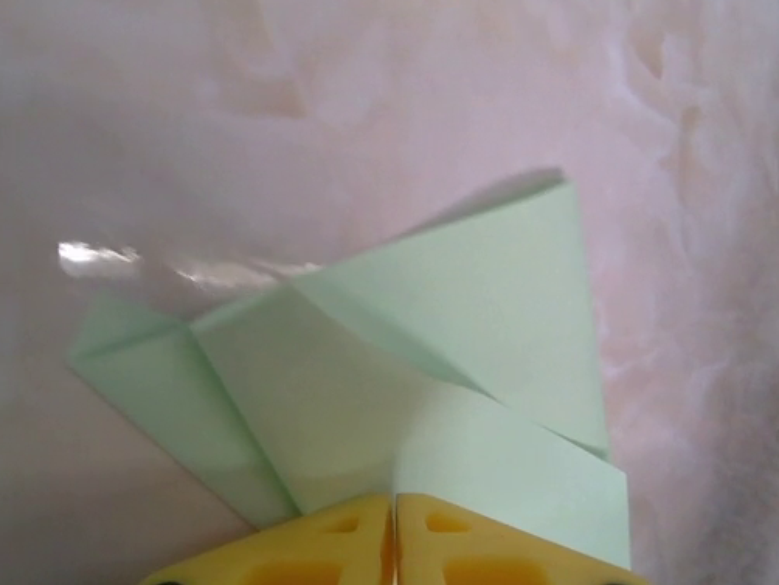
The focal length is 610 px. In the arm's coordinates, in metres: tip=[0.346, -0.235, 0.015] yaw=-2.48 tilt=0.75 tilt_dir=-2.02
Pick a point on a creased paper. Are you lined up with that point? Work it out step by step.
Creased paper: pixel (429, 340)
Going straight down, the gripper lands at: (383, 515)
Error right in the image: about 0.008 m
Error up in the image: about 0.027 m
Image right, in the arm's axes = (cos(yaw), sin(yaw)) = (cos(-2.48), sin(-2.48)) = (-0.789, -0.614)
Image up, in the arm's axes = (-sin(yaw), cos(yaw)) = (0.614, -0.789)
Move = error right * image right + error up * image up = 0.008 * (-0.789, -0.614) + 0.027 * (0.614, -0.789) = (0.010, -0.026) m
Target = tip + move = (0.346, -0.235) + (0.010, -0.026) = (0.356, -0.261) m
Length of the move = sqrt(0.010^2 + (-0.026)^2) = 0.028 m
Lined up (within 0.02 m)? 0.028 >= 0.02, so no
